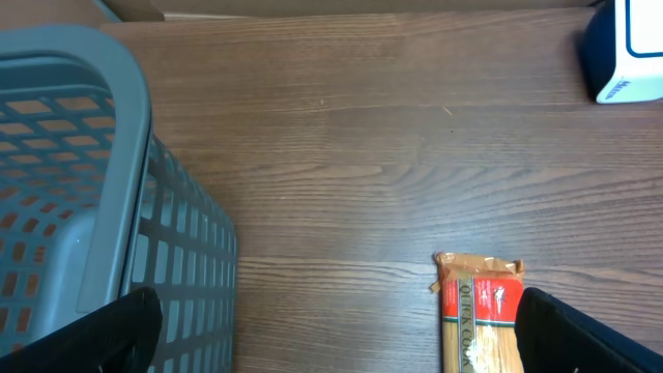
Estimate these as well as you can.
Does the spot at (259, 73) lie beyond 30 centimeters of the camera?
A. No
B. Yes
B

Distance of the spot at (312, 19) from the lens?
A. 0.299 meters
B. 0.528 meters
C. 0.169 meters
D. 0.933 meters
B

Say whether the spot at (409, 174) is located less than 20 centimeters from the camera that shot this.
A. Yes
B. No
B

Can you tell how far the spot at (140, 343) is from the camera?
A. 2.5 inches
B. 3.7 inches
A

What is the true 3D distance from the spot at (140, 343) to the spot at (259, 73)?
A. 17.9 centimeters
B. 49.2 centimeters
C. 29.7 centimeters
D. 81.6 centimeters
B

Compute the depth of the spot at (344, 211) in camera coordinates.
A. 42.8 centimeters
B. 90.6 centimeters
A

